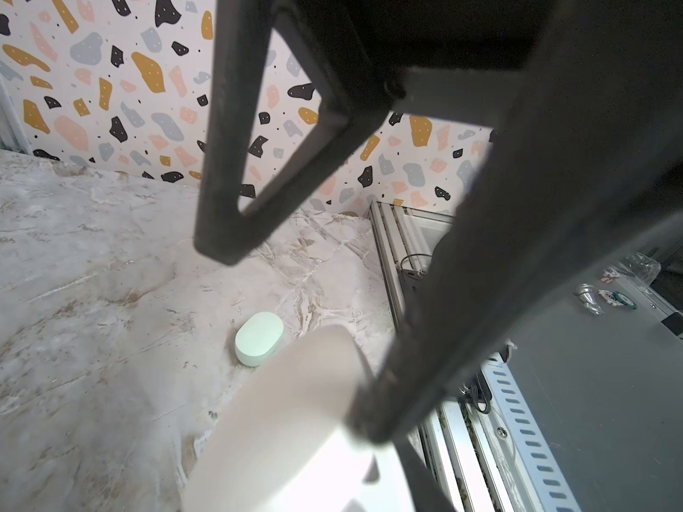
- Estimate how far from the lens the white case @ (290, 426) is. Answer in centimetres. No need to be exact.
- The depth is 6 cm.
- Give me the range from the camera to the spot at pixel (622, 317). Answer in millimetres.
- Close to 543 mm.
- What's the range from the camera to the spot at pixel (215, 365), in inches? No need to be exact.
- The depth is 11 in.
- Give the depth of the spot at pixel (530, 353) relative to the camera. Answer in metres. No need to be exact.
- 0.42 m or so.
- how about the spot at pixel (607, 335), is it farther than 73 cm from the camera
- no
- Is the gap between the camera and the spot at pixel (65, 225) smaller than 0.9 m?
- yes
